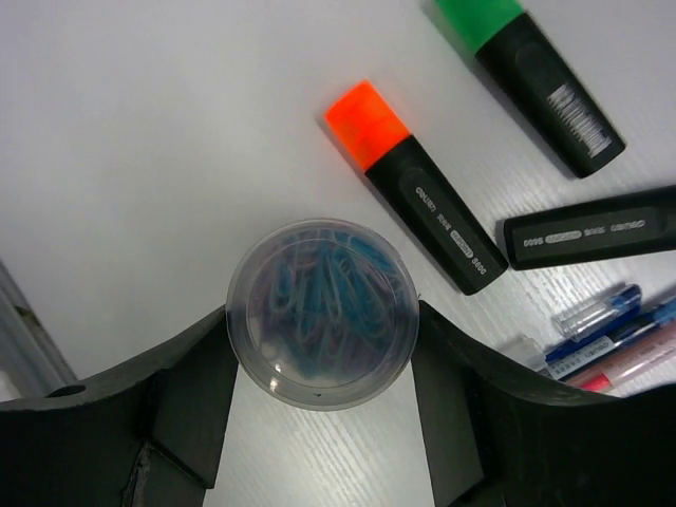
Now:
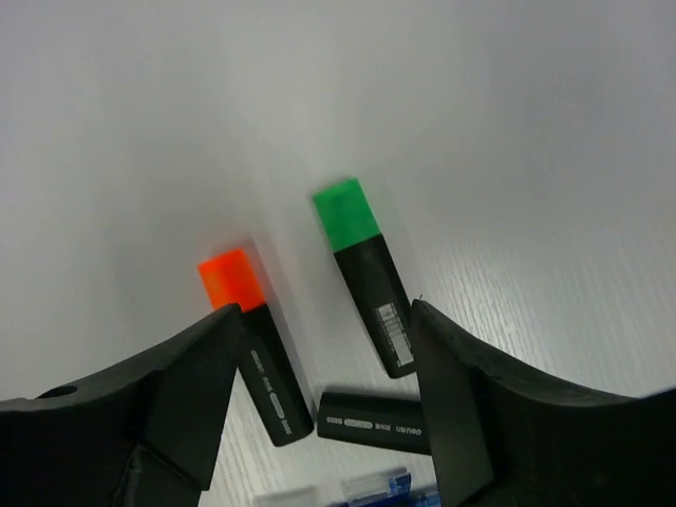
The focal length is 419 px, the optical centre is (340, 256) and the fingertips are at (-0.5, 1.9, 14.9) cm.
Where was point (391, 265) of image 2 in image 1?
[547, 43]
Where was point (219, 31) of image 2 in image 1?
out of view
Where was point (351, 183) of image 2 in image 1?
out of view
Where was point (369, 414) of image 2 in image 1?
[574, 221]
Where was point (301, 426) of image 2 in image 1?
[494, 262]
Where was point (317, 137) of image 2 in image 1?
out of view
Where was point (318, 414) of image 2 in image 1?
[508, 246]
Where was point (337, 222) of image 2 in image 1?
[467, 17]
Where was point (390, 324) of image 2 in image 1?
[569, 110]
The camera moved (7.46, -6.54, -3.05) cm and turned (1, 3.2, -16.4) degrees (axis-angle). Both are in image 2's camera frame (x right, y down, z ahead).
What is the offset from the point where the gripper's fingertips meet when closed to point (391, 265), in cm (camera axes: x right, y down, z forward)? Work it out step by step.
Same point in image 1: (547, 43)
Lens distortion: small
Without the rotation = (547, 43) rotated by (-1, -3.2, 16.4) degrees = (566, 119)
Parallax in x = 566 - 391 = 175 px
Pixels from centre = 566 - 340 = 226 px
Depth = (focal length · move right - pixels from centre · move ahead) / parallax = (419 · 7.46 - 226 · (-3.05)) / 175 = (3125.74 - (-689.3)) / 175 = 3815.04 / 175 = 21.8 cm
Right of the camera = (x - centre x) · depth / focal length = (391 - 340) · 21.8 / 419 = 2.7 cm
Down from the camera = (y - centre y) · depth / focal length = (265 - 256) · 21.8 / 419 = 0.5 cm
From the fingertips = (right, down, depth) - fingertips = (2.7, 0.5, 21.8) - (-0.5, 1.9, 14.9) = (3.2, -1.4, 6.9) cm
Between the fingers? no
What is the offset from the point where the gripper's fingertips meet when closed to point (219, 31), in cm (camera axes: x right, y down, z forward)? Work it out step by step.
Same point in image 1: out of view, so can't triangulate
Depth ≈ 23.2 cm
Right of the camera ≈ -6.8 cm
Down from the camera ≈ -12.6 cm
From the fingertips = (right, down, depth) - fingertips = (-6.8, -12.6, 23.2) - (-0.5, 1.9, 14.9) = (-6.3, -14.5, 8.3) cm
Between the fingers? no
